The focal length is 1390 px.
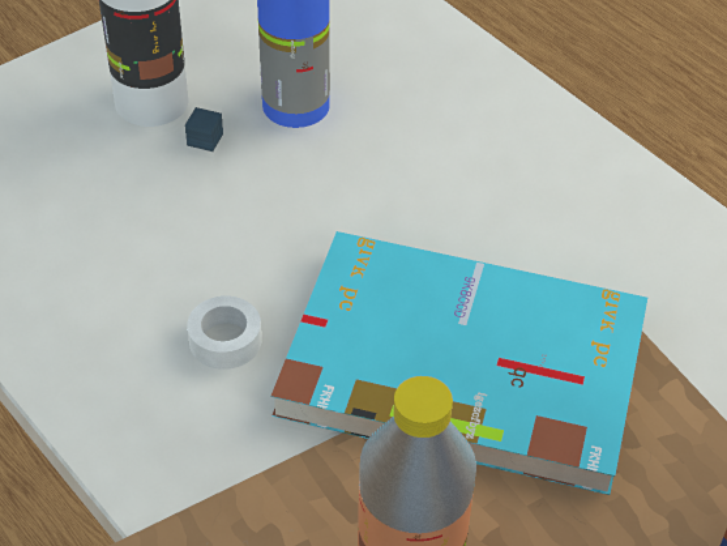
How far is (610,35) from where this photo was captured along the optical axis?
227.5cm

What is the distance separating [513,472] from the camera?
0.913m

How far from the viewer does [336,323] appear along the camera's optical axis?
38.04 inches

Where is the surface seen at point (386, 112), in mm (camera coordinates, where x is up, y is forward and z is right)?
(132, 1151, 19)

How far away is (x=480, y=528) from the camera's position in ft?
2.902

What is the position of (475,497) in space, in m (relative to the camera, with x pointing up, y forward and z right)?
(-0.145, 0.900, 0.073)

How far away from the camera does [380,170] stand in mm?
1105

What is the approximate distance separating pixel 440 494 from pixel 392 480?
0.027 m

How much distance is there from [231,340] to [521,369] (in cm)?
20.0

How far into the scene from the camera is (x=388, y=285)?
991 mm

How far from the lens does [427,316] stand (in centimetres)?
97.2

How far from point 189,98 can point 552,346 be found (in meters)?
0.392

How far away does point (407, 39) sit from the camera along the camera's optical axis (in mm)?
1215

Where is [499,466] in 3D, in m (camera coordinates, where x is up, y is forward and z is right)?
(-0.128, 0.915, 0.089)

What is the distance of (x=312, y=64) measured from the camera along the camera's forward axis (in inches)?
43.03
